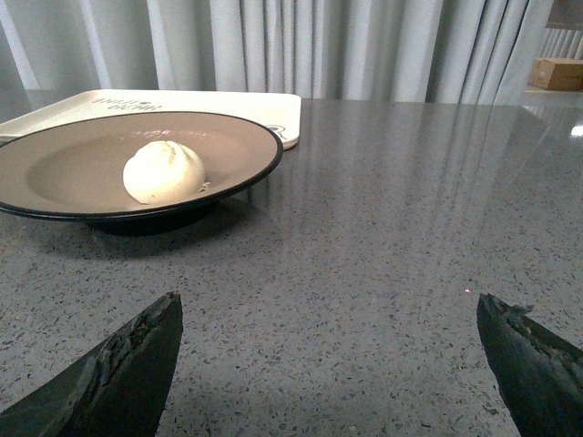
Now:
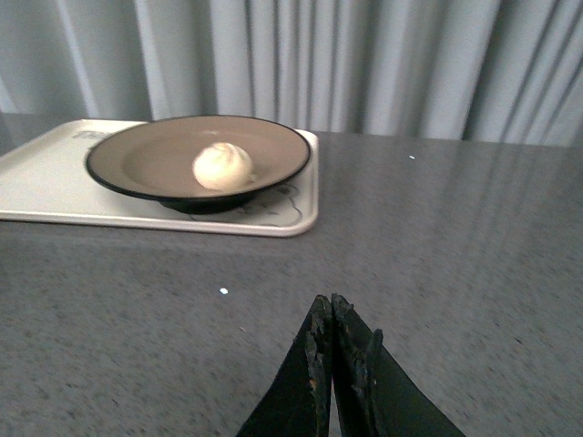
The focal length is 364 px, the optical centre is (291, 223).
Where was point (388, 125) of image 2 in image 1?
[363, 90]
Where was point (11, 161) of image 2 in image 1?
[43, 115]
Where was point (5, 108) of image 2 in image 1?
[29, 86]
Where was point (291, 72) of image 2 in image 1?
[278, 45]
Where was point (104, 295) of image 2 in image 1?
hidden
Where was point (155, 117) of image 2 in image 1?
[160, 87]
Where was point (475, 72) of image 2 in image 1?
[432, 41]
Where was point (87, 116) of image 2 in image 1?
[102, 88]
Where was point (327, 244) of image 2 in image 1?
[307, 158]
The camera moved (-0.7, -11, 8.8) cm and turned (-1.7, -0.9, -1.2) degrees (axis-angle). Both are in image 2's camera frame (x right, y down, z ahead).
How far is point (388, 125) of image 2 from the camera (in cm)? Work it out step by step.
Match in image 1: (363, 90)
Lens distortion: small
Corrected for the turn = (363, 90) rotated by (1.7, 0.9, 1.2) degrees = (373, 79)
Parallax in y = 79 − 125 = -46 px
Pixels from centre = 79 − 223 = -144 px
Depth = (focal length × move down − pixels from centre × move ahead) ÷ parallax = (364 × (-11) − (-144) × 8.8) ÷ (-46) = (-4004 − (-1267.2)) ÷ (-46) = -2736.8 ÷ (-46) = 59.5 cm
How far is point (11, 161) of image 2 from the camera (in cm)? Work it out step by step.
Match in image 1: (43, 115)
Lens distortion: small
Corrected for the turn = (43, 115) rotated by (1.7, 0.9, 1.2) degrees = (51, 99)
Parallax in y = 99 − 161 = -62 px
Pixels from centre = 99 − 223 = -124 px
Depth = (focal length × move down − pixels from centre × move ahead) ÷ parallax = (364 × (-11) − (-124) × 8.8) ÷ (-62) = (-4004 − (-1091.2)) ÷ (-62) = -2912.8 ÷ (-62) = 47.0 cm
